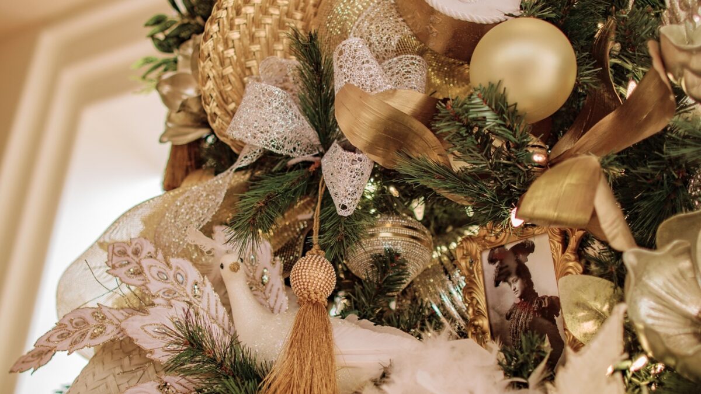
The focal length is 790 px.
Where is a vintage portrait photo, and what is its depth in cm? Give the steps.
Location: (523, 292)
Edge pixels: (509, 243), (551, 365)
Span in the image = √((551 − 509)² + (365 − 243)²) = 129 px
Physical span ≈ 11.3 cm
Depth = focal length × physical span ÷ span in the image = 790 × 11.3 ÷ 129 = 69.2 cm
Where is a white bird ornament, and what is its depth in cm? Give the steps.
Location: (347, 333)
Edge pixels: (229, 299), (389, 362)
Span in the image = √((389 − 229)² + (362 − 299)²) = 172 px
Physical span ≈ 14.8 cm
Depth = focal length × physical span ÷ span in the image = 790 × 14.8 ÷ 172 = 68.0 cm
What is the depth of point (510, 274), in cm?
70.3
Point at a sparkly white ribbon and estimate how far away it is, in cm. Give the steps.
Location: (370, 81)
Edge pixels: (336, 212), (378, 63)
Span in the image = √((378 − 336)² + (212 − 63)²) = 155 px
Physical span ≈ 13.9 cm
Depth = focal length × physical span ÷ span in the image = 790 × 13.9 ÷ 155 = 70.8 cm
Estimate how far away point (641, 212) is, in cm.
62.6
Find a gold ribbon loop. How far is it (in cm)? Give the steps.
Location: (585, 174)
Edge pixels: (556, 226), (663, 68)
Span in the image = √((663 − 556)² + (226 − 68)²) = 191 px
Physical span ≈ 13.8 cm
Depth = focal length × physical span ÷ span in the image = 790 × 13.8 ÷ 191 = 57.1 cm
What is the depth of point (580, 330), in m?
0.626
